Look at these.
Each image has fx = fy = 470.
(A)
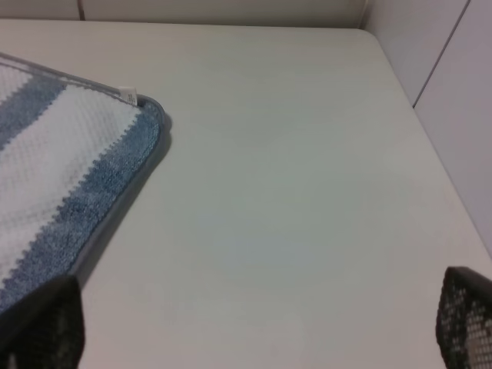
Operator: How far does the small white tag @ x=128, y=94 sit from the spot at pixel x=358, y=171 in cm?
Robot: 26.2 centimeters
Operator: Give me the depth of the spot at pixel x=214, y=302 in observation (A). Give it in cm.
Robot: 39.0 centimeters
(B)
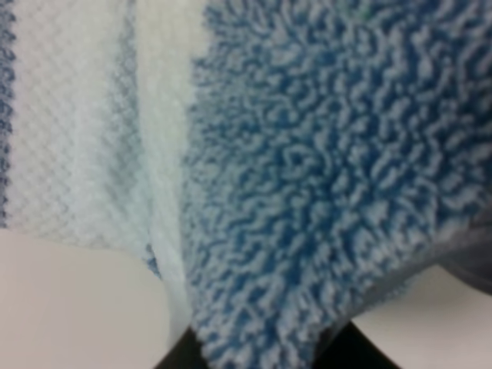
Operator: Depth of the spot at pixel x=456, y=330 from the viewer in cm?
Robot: 28.7 centimeters
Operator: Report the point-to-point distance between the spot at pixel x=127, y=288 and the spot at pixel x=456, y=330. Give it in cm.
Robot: 19.9 centimeters
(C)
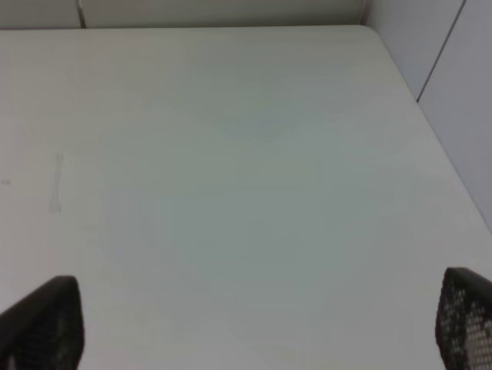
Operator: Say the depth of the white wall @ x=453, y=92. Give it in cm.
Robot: 51.5 centimeters
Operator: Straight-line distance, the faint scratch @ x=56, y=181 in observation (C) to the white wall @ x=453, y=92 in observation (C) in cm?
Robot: 42.9 centimeters
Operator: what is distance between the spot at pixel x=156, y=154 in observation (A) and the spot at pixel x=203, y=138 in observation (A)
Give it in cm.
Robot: 5.8 centimeters
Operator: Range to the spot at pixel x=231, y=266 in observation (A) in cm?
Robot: 41.5 centimeters
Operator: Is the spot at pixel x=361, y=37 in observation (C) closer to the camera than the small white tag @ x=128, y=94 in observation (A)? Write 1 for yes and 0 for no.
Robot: 0
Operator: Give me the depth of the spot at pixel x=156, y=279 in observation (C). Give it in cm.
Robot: 40.4 centimeters
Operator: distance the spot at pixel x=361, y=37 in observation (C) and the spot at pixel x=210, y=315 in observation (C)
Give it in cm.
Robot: 48.9 centimeters
